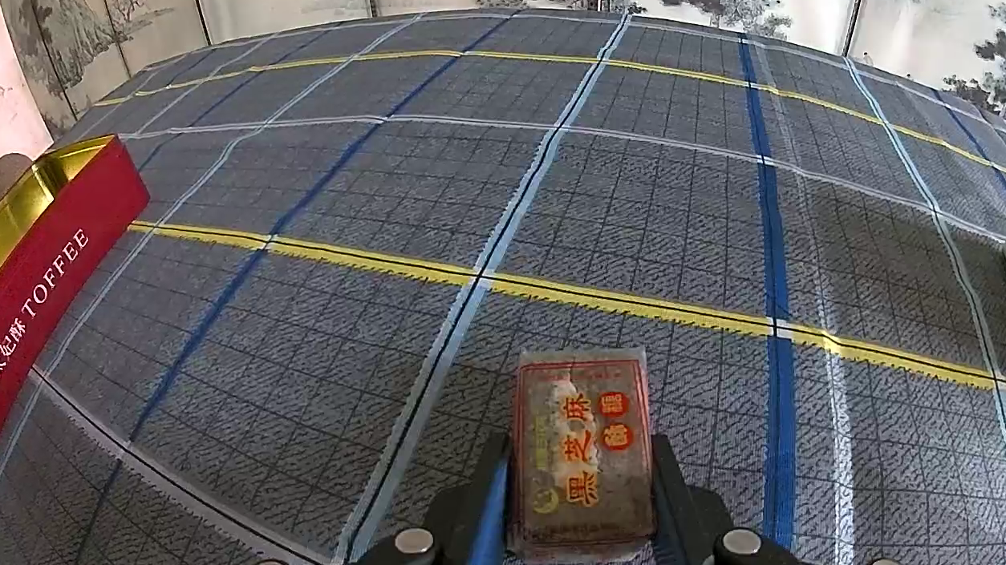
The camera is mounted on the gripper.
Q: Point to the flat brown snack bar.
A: 584,453
